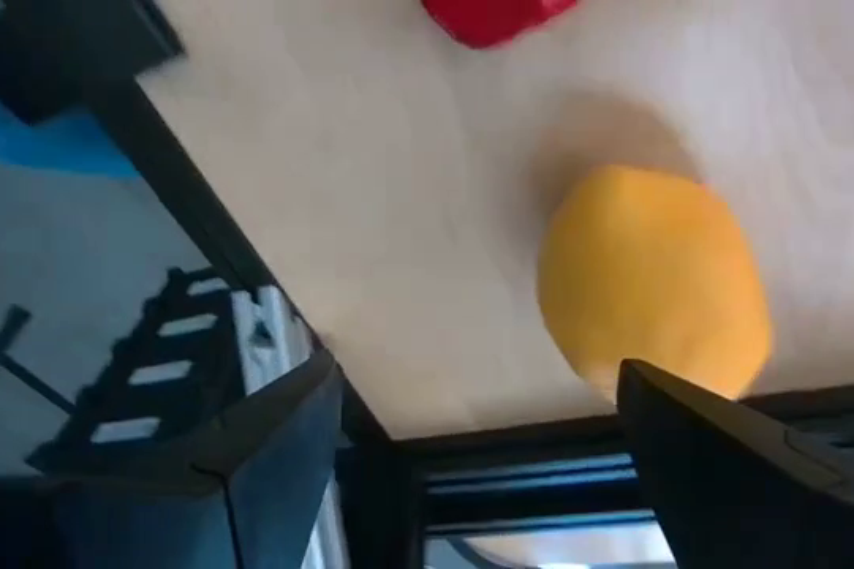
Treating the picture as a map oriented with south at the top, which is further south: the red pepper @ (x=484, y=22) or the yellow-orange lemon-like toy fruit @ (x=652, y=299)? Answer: the red pepper
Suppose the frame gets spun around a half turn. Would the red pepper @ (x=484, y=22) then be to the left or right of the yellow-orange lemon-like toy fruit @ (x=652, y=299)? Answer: right
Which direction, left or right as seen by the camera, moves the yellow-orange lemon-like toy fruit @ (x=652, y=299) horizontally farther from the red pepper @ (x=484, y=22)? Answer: right
